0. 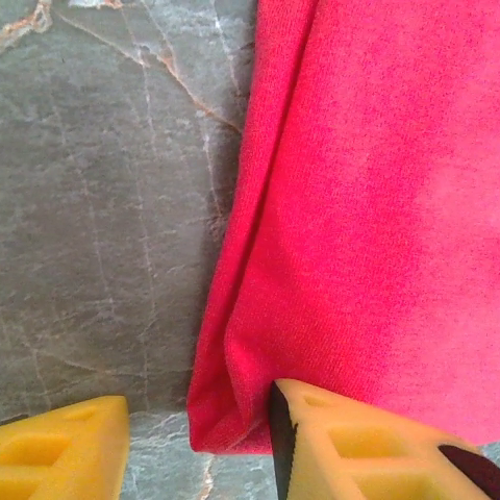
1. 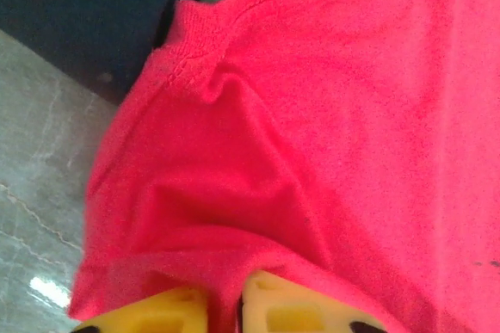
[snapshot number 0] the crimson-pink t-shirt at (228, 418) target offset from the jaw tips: right: 7 mm, down: 2 mm, back: 2 mm
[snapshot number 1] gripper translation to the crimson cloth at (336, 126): right: 54 mm, up: 16 mm, forward: 86 mm
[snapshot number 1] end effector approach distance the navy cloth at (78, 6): 41 mm
